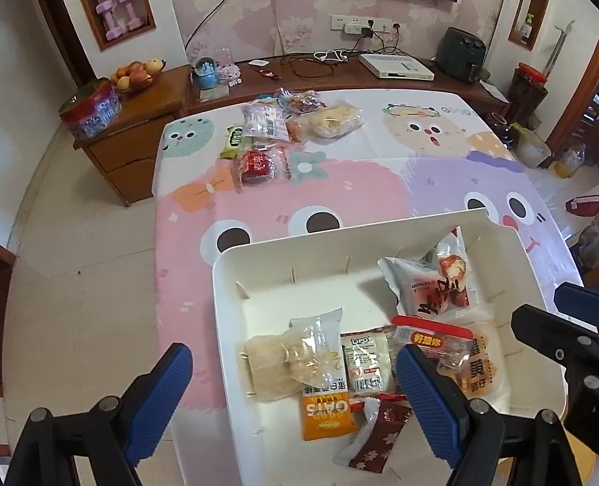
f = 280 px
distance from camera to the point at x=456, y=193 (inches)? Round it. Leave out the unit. 15
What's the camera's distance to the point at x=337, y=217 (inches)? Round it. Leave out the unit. 14
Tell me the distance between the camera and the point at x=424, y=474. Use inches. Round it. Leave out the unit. 8
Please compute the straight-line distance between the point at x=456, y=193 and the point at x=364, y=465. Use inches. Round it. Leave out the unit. 15
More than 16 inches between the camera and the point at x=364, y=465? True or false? False
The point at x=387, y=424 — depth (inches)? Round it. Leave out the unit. 8
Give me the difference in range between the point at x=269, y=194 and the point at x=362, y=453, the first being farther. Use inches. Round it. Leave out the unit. 6
